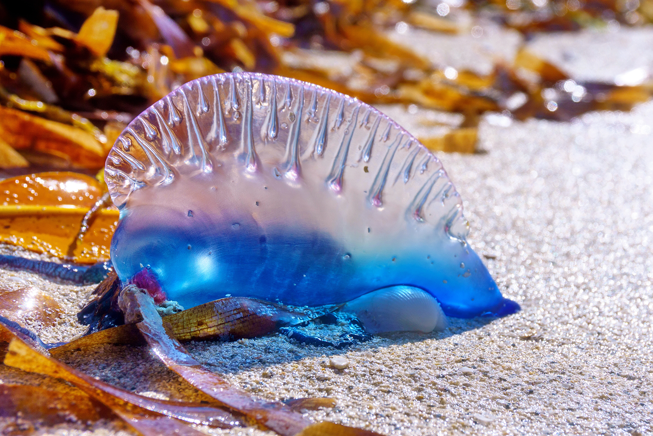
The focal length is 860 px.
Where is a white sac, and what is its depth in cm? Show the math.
Location: (398, 310)
Opposite edges: (343, 307), (444, 314)
Apparent span = √((444 - 343)² + (314 - 307)²) = 101 px
True span ≈ 3.5 cm
Depth = focal length × true span / apparent span = 860 × 3.5 / 101 = 29.8 cm
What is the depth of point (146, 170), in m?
0.278
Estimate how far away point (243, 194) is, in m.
0.282
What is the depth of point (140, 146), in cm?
27.5
